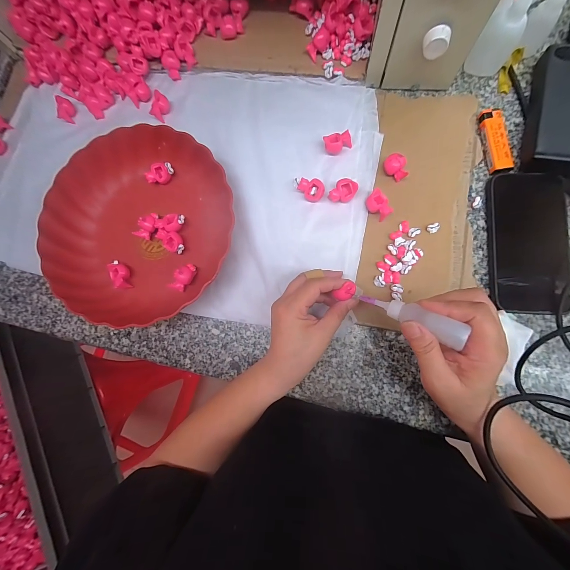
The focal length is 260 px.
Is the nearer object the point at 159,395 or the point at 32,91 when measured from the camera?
the point at 32,91

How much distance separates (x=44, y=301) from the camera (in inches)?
14.60

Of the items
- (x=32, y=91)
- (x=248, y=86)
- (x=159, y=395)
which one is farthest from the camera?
(x=159, y=395)

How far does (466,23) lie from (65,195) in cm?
49.8

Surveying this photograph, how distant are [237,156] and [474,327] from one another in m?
0.328

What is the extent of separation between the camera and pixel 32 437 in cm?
44.4

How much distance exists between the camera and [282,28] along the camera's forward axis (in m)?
0.361

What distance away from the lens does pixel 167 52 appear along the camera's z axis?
1.172 ft

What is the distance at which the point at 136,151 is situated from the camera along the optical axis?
349mm

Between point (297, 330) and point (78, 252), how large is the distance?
0.311 m

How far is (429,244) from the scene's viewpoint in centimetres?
31.0

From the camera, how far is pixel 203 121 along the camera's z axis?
0.365 metres

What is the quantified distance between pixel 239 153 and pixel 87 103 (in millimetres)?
242

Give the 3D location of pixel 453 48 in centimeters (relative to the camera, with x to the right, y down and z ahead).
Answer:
(19.0, -26.7, 29.2)

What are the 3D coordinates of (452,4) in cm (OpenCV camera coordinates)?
(16.2, -27.1, 25.0)

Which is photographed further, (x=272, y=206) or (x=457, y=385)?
(x=272, y=206)

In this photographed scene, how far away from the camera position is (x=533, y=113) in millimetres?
310

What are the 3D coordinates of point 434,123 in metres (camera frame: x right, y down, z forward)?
(0.194, -0.209, 0.335)

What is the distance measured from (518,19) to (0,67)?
28.75 inches

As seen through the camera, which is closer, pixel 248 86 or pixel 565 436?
pixel 565 436

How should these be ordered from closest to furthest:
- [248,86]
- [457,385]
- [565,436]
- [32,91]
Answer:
[457,385] → [565,436] → [248,86] → [32,91]

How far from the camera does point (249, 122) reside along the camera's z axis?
35.6 cm

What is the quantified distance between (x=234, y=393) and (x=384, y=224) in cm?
26.5
